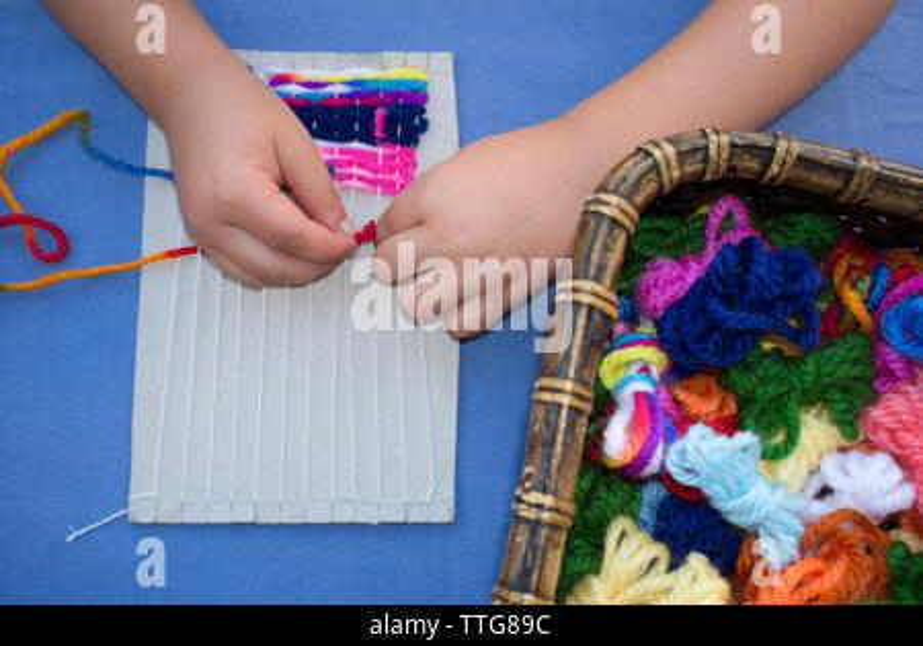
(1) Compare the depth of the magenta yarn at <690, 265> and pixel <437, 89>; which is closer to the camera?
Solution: the magenta yarn at <690, 265>
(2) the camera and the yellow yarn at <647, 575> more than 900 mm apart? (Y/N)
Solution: N
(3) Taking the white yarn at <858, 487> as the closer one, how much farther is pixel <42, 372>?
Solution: 127 mm
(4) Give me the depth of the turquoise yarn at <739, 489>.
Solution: 504 mm
